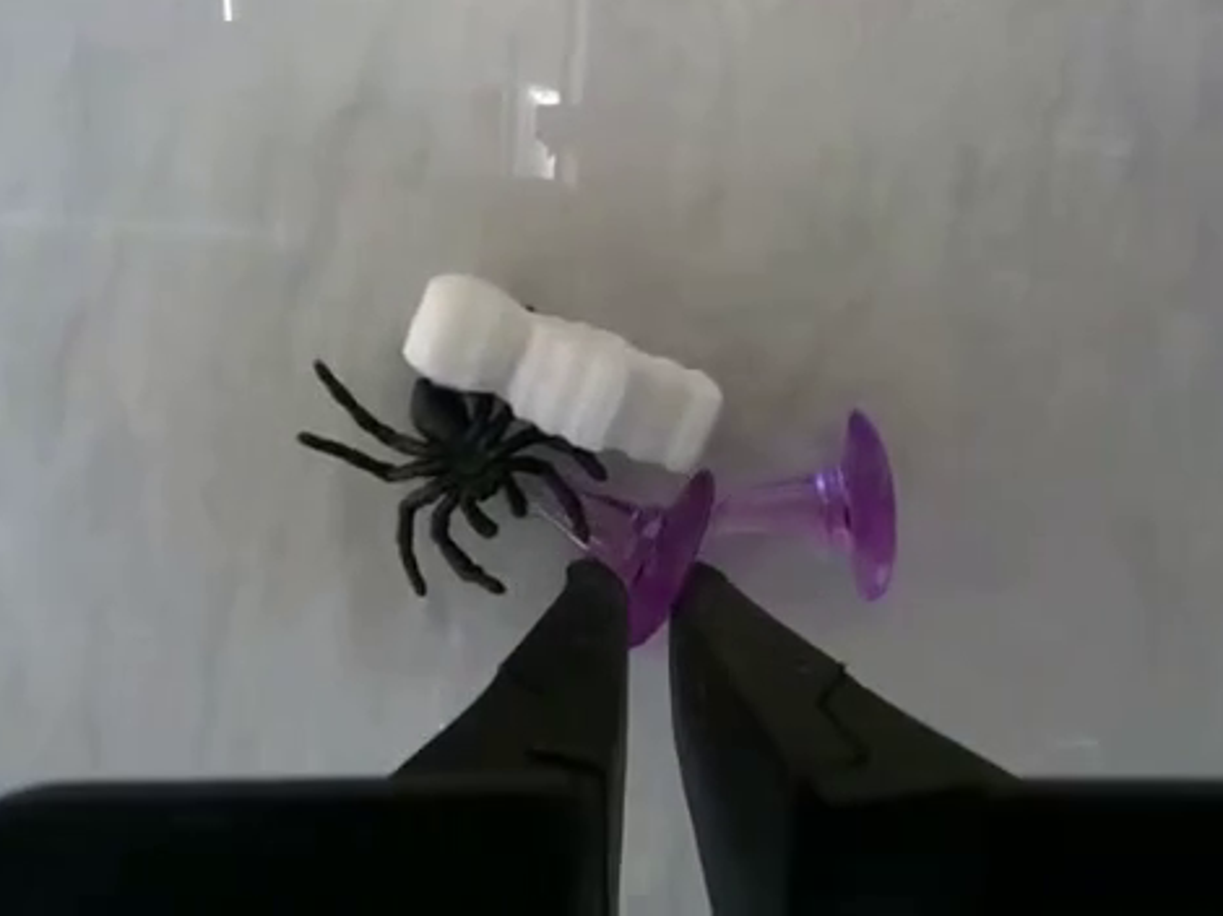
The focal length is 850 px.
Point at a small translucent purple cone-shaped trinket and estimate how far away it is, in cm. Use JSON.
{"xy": [833, 503], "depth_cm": 10.8}
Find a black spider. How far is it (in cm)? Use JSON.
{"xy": [469, 448], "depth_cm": 9.8}
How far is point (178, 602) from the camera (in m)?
0.10
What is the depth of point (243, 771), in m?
0.11
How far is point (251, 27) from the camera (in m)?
0.09
